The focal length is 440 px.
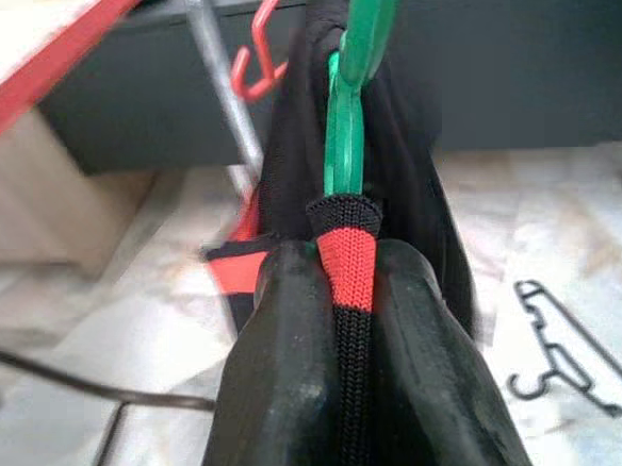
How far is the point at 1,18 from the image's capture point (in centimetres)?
31.3

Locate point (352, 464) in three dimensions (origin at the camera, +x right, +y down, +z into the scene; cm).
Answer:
(0.6, 3.4, 6.2)

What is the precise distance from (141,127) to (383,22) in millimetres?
907

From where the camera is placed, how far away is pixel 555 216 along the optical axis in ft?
3.154

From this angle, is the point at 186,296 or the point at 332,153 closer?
the point at 332,153

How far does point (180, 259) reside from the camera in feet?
3.466

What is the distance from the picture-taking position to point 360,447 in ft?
0.206

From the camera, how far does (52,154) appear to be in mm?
917

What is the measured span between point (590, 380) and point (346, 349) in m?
0.818

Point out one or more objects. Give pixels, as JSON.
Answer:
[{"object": "green hanger", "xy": [349, 93]}]

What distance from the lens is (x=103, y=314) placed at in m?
0.971

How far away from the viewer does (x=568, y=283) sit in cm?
84.7

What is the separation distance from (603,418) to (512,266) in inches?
12.46

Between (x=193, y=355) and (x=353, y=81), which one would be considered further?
(x=193, y=355)

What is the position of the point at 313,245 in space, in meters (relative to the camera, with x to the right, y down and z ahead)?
(0.001, 0.002, 0.081)

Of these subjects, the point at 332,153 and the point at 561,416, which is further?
the point at 561,416

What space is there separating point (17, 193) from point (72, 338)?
13.01 inches

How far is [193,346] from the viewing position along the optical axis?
2.908 ft
